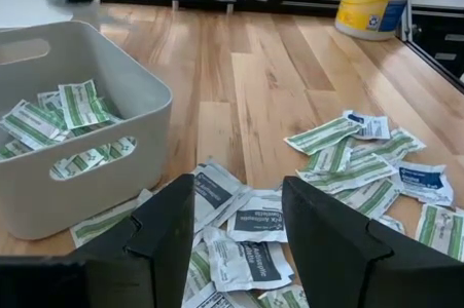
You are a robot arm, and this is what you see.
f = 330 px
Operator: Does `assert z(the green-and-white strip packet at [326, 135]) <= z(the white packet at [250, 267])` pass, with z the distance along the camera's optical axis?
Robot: no
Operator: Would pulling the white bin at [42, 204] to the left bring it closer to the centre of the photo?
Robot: no
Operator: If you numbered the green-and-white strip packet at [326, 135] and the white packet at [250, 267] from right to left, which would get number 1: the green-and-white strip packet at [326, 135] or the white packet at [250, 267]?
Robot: the green-and-white strip packet
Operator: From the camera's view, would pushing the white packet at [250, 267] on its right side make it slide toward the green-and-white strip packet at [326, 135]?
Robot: no
